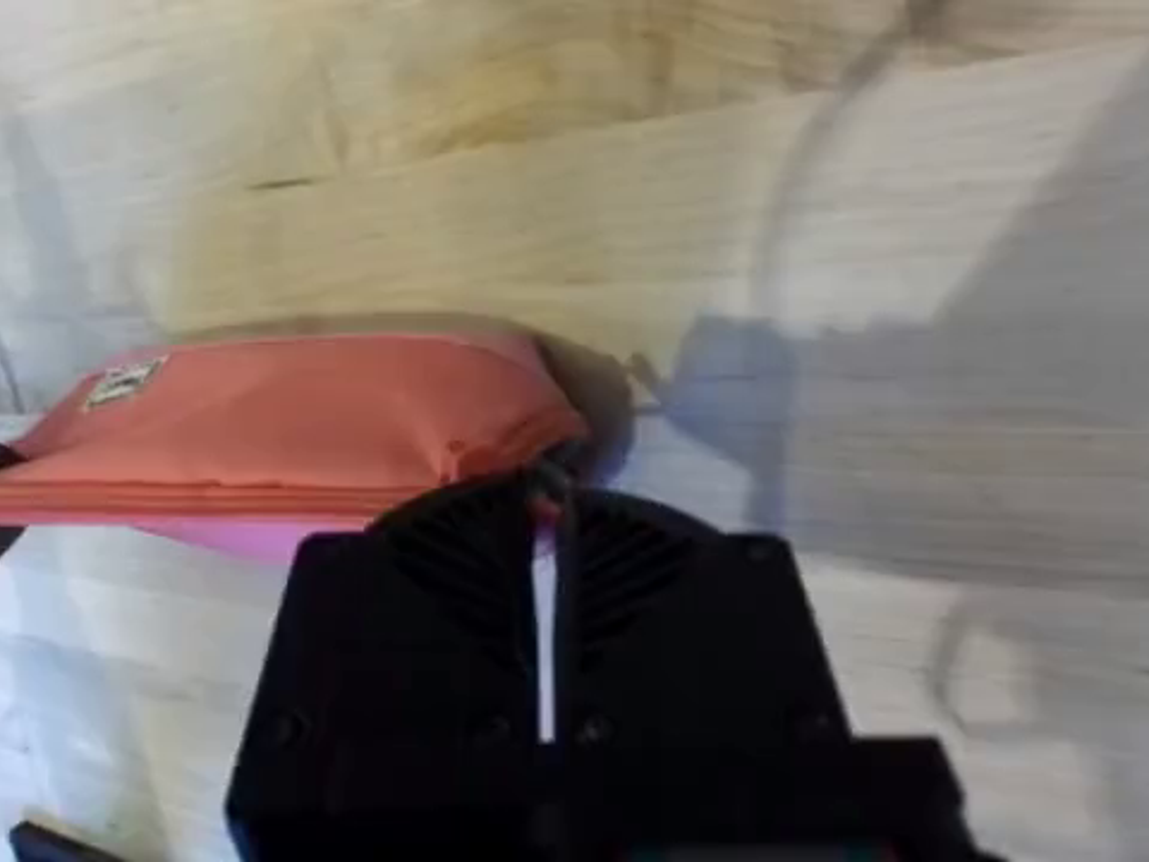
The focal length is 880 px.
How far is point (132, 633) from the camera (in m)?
0.459
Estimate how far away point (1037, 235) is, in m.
0.214
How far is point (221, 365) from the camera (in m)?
0.304
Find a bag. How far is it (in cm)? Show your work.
Pixel: (290, 420)
Edge pixels: (12, 467), (588, 428)
Size in pixels = √((588 - 12)² + (467 - 428)²) = 577 px
Actual size ≈ 18.4 cm
Distance from the camera = focal length × actual size / size in pixels = 880 × 18.4 / 577 = 28.1 cm
